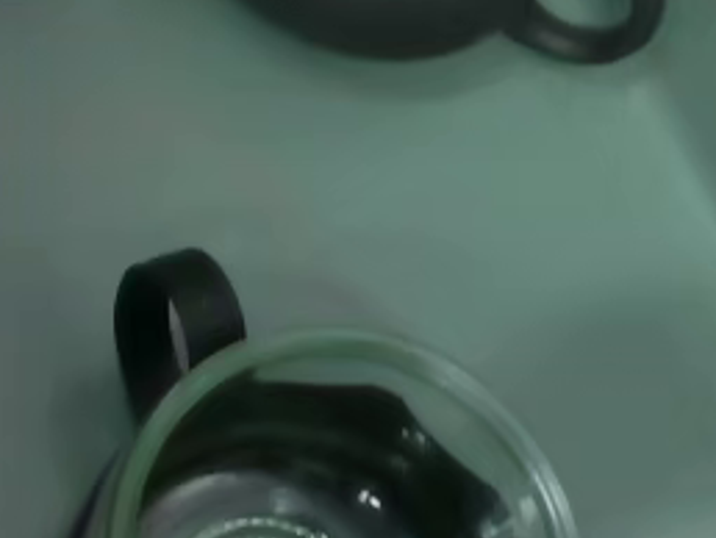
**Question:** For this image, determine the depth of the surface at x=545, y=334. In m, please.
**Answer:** 0.336 m.

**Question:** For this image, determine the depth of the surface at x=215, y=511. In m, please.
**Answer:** 0.286 m.

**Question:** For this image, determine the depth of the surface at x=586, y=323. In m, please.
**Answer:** 0.341 m.

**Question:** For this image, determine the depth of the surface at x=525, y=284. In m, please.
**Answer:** 0.340 m.

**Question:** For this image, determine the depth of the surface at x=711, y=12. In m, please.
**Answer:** 0.353 m.

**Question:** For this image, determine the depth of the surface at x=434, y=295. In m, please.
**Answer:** 0.330 m.

